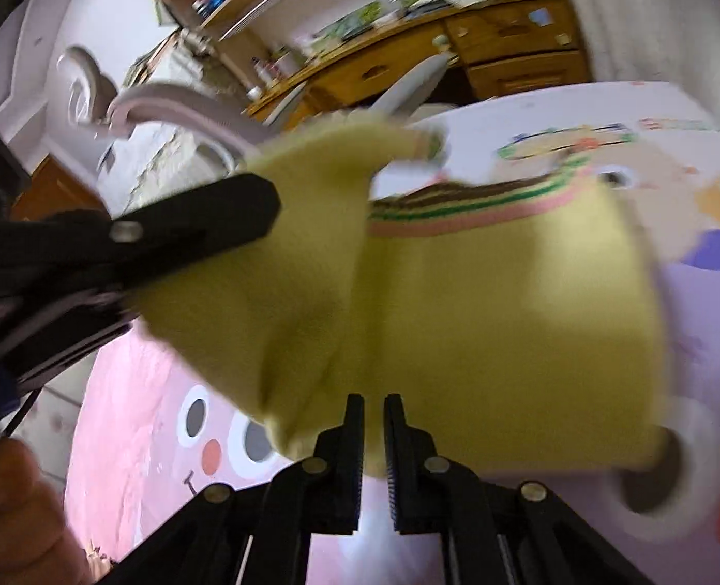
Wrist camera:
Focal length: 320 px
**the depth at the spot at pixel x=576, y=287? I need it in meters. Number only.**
0.123

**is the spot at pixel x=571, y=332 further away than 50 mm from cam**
Yep.

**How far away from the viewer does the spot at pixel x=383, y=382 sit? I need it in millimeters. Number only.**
159

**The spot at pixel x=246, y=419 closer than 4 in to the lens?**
Nope.

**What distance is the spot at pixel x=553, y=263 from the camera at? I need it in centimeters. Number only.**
13.8

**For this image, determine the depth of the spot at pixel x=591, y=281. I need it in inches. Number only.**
4.7

